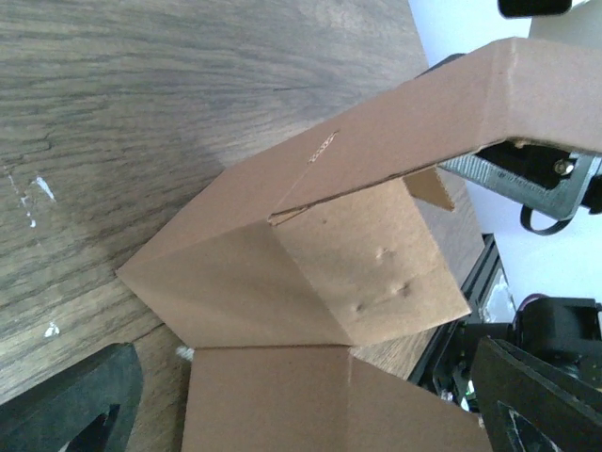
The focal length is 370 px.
The side offset from the fingertips to the white fleck @ (53, 330) works out to 11.0 centimeters left.
Projected onto the approach axis, the distance from the fingertips to the white fleck @ (53, 330) comes to 5.3 centimeters.
